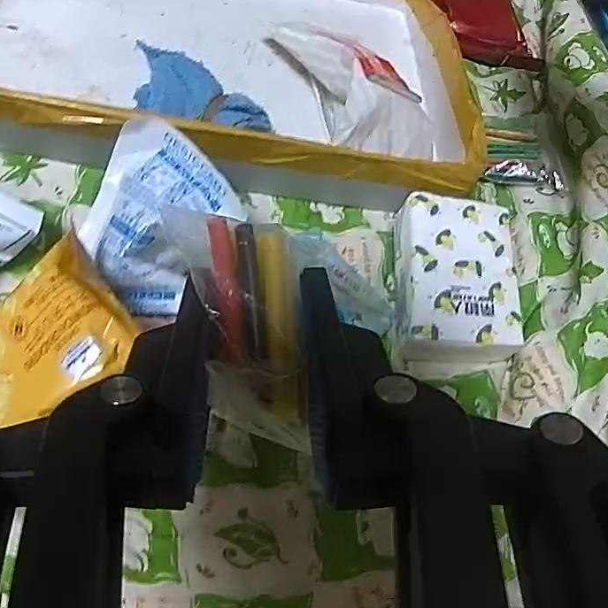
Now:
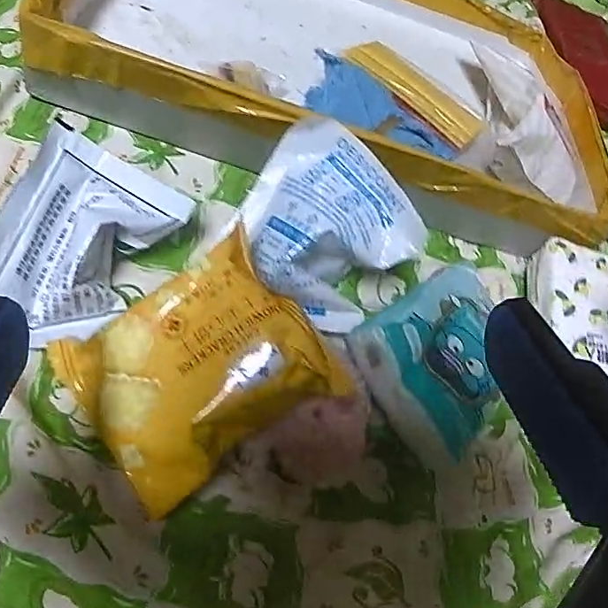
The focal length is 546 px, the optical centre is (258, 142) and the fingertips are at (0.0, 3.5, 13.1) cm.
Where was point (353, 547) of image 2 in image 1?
[221, 510]
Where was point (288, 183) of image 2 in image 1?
[125, 182]
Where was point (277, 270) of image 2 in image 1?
[117, 264]
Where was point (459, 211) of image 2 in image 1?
[309, 178]
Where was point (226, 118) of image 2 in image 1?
[66, 129]
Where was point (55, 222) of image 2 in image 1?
out of view
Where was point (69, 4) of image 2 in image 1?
out of view
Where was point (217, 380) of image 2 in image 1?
[53, 373]
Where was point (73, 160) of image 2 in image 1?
out of view
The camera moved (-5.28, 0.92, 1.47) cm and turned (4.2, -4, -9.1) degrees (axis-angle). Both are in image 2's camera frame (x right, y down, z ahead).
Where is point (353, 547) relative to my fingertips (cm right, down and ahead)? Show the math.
In image 1: (221, 510)
Lens distortion: too large to triangulate
Estimated depth ≈ 13.5 cm
Right of the camera ≈ 3.0 cm
Down from the camera ≈ 12.7 cm
Offset = (right, down, depth) - fingertips = (3.0, 12.7, 13.5) - (0.0, 3.5, 13.1) = (3.0, 9.2, 0.4) cm
Between the fingers? no
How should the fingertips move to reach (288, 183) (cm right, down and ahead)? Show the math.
In image 1: (125, 182)
Lens distortion: small
Corrected for the turn = (125, 182) rotated by (-4.2, 4, 9.1) degrees = (156, 203)
Parallax in x = 156 - 288 = -132 px
Pixels from centre = 156 - 258 = -102 px
Depth = (focal length × move right - pixels from centre × move ahead) / parallax = (546 × (-5.28) - (-102) × 1.47) / (-132) = (-2882.88 - (-149.94)) / (-132) = -2732.94 / (-132) = 20.7 cm
Right of the camera = (x - centre x) × depth / focal length = (288 - 258) × 20.7 / 546 = 1.1 cm
Down from the camera = (y - centre y) × depth / focal length = (183 - 142) × 20.7 / 546 = 1.6 cm
Offset = (right, down, depth) - fingertips = (1.1, 1.6, 20.7) - (0.0, 3.5, 13.1) = (1.1, -1.9, 7.6) cm
Between the fingers? no
